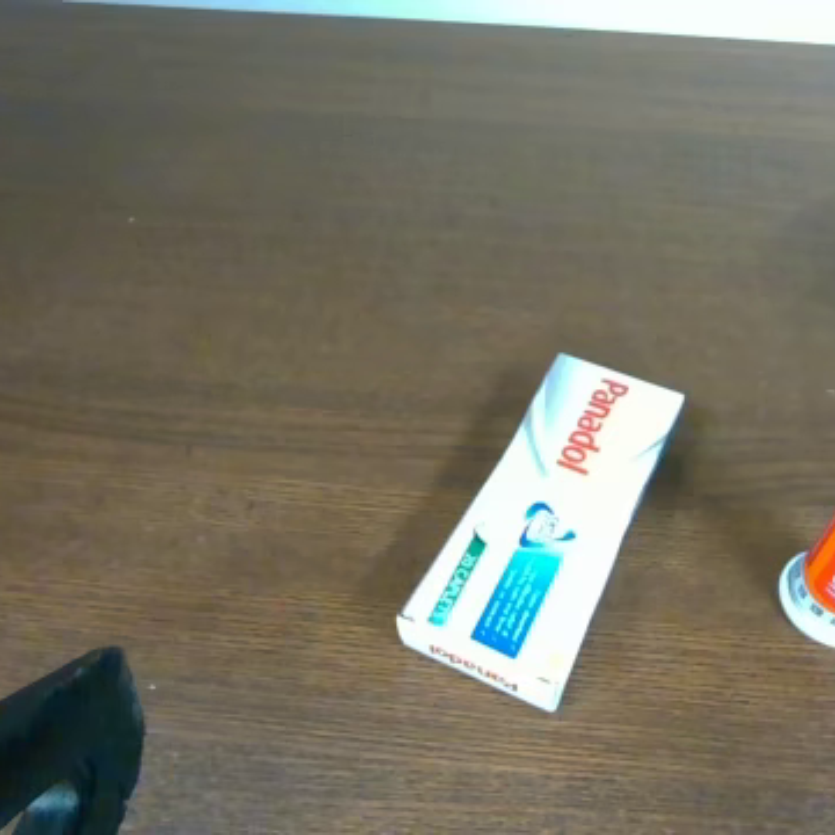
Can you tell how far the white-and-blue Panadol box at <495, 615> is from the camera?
I'd say 214 mm.

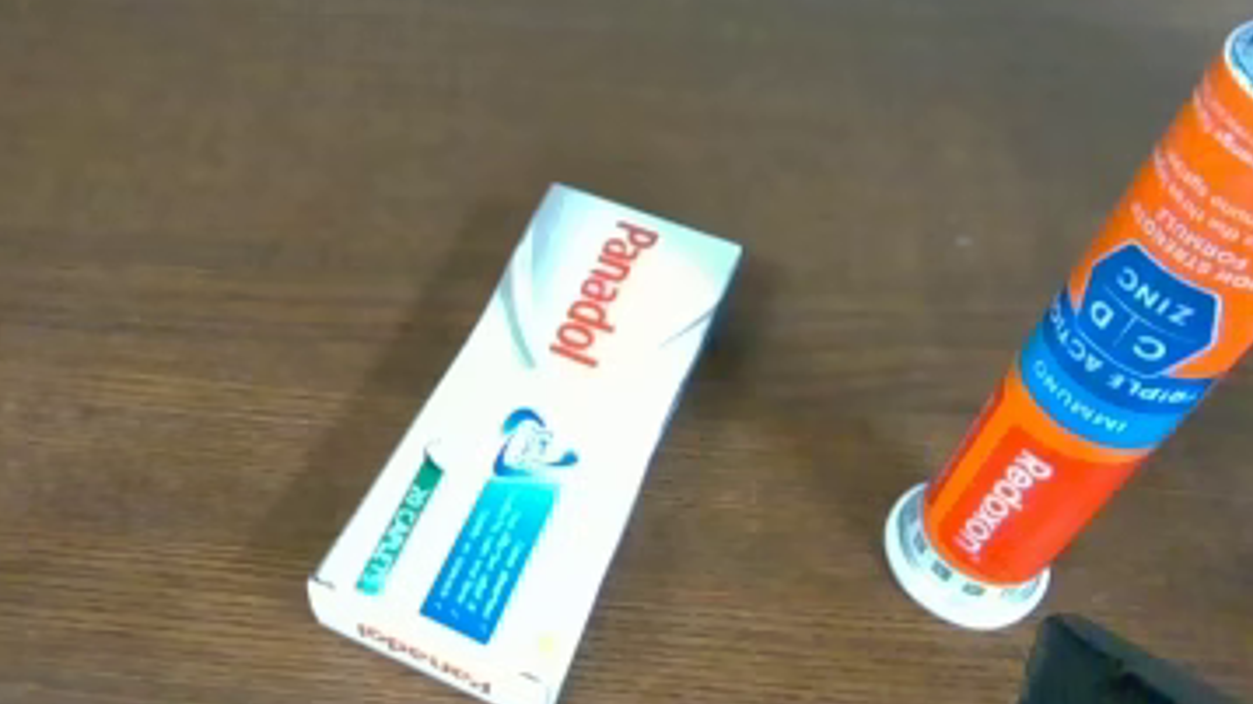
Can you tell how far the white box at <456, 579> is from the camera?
I'd say 214 mm.

